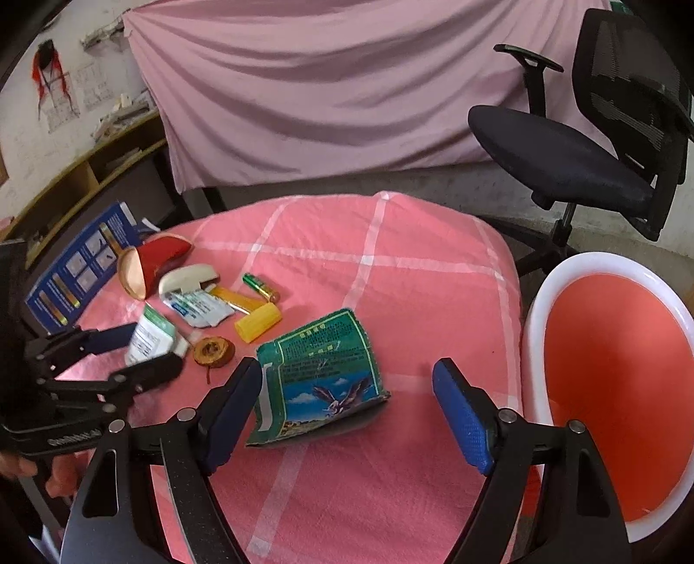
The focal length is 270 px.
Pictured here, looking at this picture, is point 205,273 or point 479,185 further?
point 479,185

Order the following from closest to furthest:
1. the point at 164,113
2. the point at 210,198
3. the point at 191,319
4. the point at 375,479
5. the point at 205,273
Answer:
the point at 375,479
the point at 191,319
the point at 205,273
the point at 164,113
the point at 210,198

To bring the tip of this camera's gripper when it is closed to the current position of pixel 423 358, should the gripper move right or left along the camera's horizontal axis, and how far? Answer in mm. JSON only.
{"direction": "right", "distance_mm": 41}

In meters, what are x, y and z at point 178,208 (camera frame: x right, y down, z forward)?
(-0.941, -0.461, 1.257)

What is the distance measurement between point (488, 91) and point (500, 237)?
72.1 cm

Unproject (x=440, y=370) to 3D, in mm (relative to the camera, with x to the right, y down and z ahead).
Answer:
(40, 34, 103)

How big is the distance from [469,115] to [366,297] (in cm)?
65.1

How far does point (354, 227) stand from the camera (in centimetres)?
23.4

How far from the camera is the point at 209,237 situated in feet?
0.87

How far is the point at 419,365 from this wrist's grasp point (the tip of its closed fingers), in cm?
3.8

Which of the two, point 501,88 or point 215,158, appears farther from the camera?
point 215,158

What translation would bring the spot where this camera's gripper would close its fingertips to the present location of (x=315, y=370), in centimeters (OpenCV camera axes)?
(-1.6, 0.5, 0.4)

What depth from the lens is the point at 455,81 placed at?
59.2 cm

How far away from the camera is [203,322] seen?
178 mm

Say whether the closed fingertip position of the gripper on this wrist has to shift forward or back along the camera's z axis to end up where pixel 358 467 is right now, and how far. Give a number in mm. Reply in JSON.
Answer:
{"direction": "back", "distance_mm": 32}

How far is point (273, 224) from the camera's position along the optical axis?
0.26 metres

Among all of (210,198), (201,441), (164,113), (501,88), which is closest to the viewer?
(201,441)

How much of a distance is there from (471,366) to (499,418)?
67 mm

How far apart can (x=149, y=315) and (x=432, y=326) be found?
190mm

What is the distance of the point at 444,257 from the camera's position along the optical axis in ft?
0.64

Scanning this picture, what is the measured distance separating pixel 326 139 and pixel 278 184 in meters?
0.36

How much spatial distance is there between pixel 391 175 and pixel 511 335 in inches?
38.14

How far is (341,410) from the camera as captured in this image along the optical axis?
0.11 meters

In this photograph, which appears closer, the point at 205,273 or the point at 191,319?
the point at 191,319

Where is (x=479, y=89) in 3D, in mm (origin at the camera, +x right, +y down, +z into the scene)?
(426, -634, 581)

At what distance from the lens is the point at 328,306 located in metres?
0.17

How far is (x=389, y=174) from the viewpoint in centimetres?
97.4
